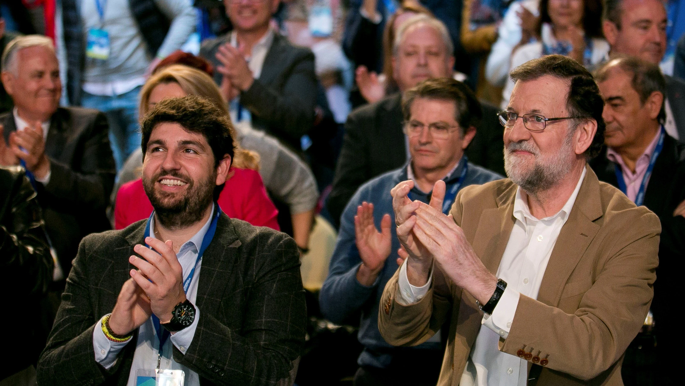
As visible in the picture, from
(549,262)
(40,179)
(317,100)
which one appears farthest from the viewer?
(317,100)

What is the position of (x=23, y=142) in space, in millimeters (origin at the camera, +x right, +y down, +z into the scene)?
(-1559, -245, 3570)

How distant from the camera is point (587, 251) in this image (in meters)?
2.26

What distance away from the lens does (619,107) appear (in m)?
3.54

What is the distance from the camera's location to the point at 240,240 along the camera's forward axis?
2.42 meters

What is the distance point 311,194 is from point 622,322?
2433 mm

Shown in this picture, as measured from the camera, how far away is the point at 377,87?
5.23m

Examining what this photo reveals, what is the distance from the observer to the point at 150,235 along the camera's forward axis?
2.44 metres

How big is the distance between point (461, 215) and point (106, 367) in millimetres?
1258

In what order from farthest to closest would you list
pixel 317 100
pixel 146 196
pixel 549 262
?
pixel 317 100 > pixel 146 196 > pixel 549 262

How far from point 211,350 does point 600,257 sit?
121 cm

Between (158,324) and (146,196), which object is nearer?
(158,324)

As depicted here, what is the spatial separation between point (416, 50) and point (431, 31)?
0.15 m

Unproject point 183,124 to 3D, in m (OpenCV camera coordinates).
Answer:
(-0.53, -0.23, 2.43)

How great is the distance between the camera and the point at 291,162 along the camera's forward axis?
4.23m

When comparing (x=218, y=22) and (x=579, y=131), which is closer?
(x=579, y=131)

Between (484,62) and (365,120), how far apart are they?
5.67ft

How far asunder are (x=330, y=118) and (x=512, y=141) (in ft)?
10.2

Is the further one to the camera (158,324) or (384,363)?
(384,363)

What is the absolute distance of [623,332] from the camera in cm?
214

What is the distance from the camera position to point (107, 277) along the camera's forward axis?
235 centimetres

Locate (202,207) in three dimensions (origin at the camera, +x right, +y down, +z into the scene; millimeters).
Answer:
(-465, 48, 2424)

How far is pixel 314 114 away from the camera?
486 centimetres
